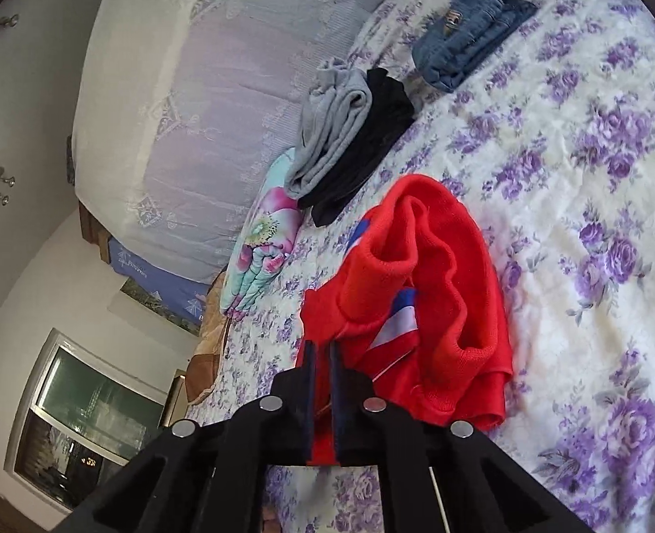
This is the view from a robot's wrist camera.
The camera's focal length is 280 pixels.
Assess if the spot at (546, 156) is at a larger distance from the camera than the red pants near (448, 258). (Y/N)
Y
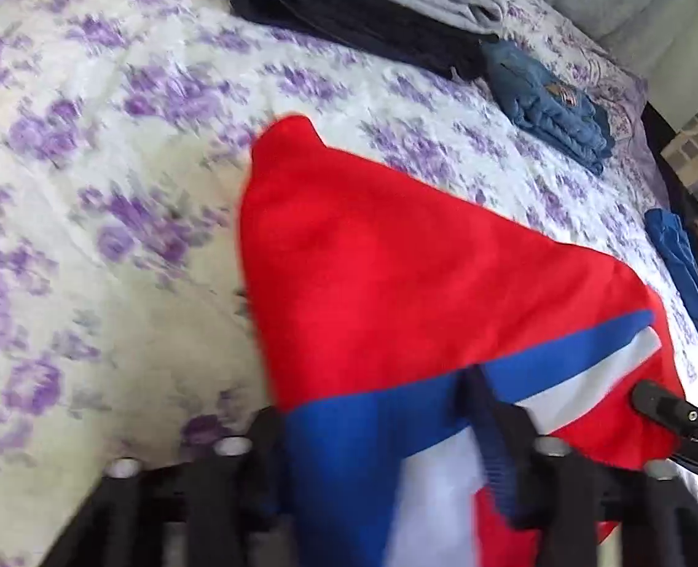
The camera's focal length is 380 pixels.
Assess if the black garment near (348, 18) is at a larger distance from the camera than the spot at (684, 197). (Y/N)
N
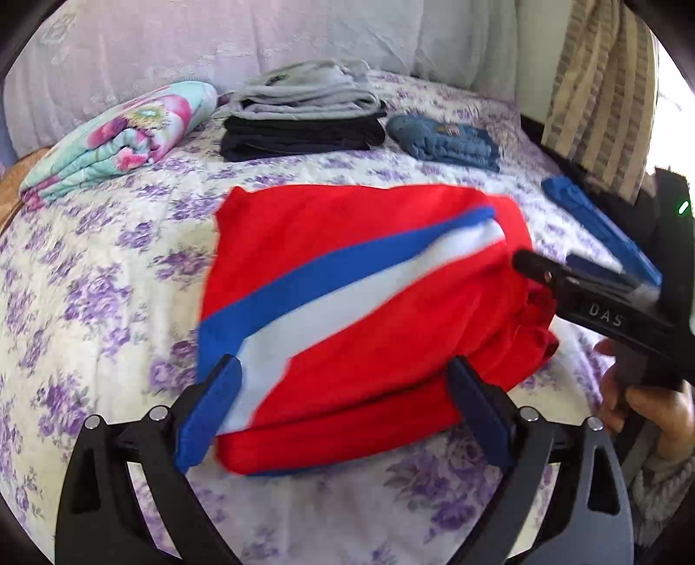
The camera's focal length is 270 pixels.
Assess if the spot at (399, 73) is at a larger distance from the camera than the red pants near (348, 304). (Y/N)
Y
